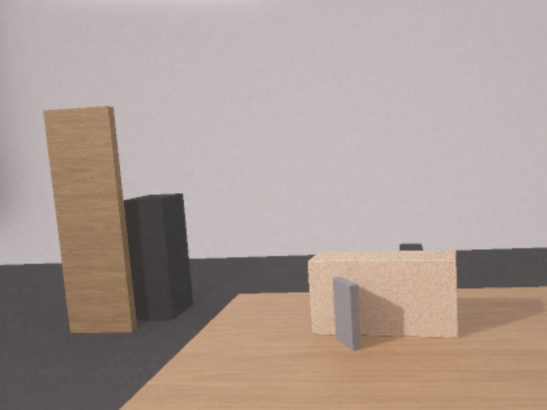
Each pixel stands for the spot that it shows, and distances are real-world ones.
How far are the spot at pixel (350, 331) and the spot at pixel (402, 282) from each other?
94 millimetres

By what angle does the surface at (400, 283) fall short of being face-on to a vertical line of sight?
90°

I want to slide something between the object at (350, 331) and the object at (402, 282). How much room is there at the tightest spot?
9 millimetres

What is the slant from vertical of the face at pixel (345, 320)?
0°

